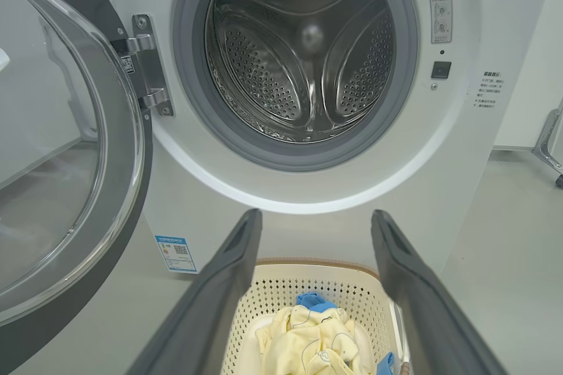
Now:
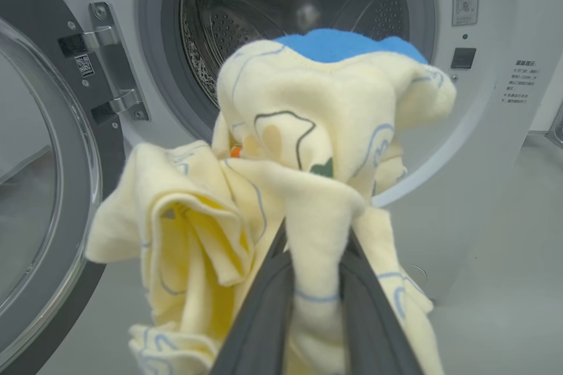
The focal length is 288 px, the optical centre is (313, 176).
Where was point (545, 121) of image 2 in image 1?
[529, 137]
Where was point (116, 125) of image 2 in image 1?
[147, 117]
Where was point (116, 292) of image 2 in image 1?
[123, 281]
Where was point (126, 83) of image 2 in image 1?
[156, 83]
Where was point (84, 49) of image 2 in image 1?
[127, 52]
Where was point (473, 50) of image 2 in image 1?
[449, 63]
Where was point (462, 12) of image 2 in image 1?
[439, 32]
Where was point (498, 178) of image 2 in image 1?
[475, 174]
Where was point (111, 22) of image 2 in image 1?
[150, 31]
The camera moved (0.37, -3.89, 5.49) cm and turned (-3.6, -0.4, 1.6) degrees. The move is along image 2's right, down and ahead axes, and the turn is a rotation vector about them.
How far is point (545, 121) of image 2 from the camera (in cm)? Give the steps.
Same point in image 1: (529, 137)
Lens distortion: too large to triangulate
Depth by eye ~ 100.9 cm
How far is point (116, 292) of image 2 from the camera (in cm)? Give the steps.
Same point in image 1: (123, 281)
Lens distortion: small
Without the rotation = (123, 281) rotated by (3.6, 0.4, -1.6) degrees = (132, 266)
Parallax in y = 266 - 292 = -26 px
Pixels from centre = 266 - 176 = 90 px
Depth = (focal length * move down - pixels from centre * move ahead) / parallax = (288 * (-3.89) - 90 * 5.49) / (-26) = (-1120.32 - 494.1) / (-26) = -1614.42 / (-26) = 62.1 cm
